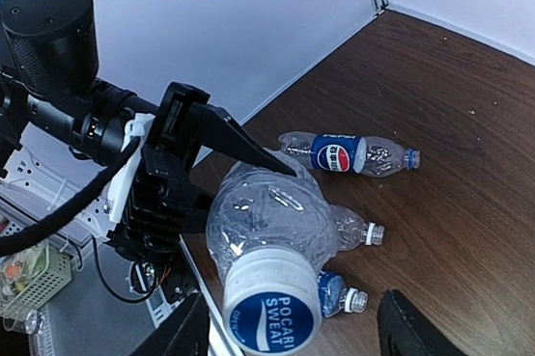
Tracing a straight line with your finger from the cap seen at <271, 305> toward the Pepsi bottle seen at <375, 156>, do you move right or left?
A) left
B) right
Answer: B
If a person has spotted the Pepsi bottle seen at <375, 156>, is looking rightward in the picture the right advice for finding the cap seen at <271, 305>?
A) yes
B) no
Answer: B
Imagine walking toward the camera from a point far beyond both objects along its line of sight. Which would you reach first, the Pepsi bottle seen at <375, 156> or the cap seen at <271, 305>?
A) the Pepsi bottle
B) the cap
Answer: A
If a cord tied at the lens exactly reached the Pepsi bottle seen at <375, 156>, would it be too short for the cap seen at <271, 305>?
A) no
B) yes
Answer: A
